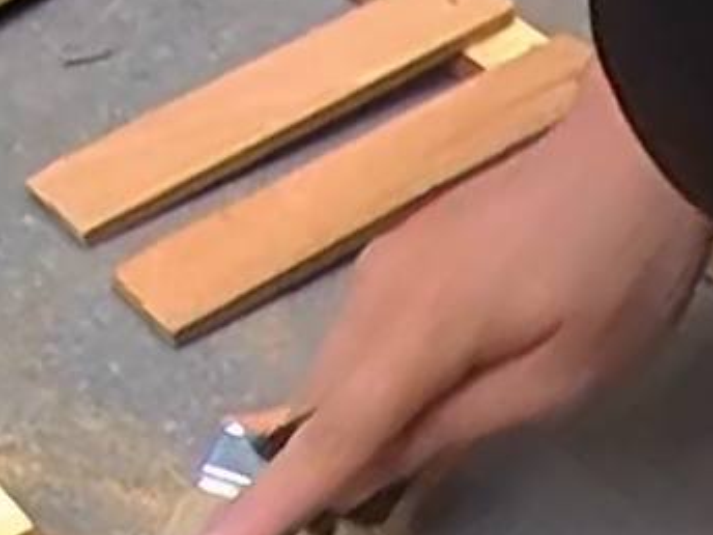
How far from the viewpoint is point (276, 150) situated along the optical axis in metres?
0.595

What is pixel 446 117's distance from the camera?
0.602m

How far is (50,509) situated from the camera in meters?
0.466

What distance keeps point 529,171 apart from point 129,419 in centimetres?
15.6

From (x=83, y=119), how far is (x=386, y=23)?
0.132 metres

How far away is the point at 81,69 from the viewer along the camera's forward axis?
63.9 cm

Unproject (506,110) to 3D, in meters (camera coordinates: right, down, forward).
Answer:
(0.056, -0.060, 0.610)

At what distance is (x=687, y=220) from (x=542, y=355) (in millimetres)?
58

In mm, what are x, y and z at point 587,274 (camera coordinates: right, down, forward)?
(59, 2, 416)

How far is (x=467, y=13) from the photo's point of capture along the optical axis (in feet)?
2.165

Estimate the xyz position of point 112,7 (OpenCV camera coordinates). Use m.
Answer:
(-0.109, -0.117, 0.673)

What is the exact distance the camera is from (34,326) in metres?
0.526

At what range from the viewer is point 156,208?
22.46 inches

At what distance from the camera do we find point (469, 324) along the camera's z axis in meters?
0.401

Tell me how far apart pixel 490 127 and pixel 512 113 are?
13 mm

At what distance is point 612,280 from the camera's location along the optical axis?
1.374 ft

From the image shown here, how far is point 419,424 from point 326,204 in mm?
180
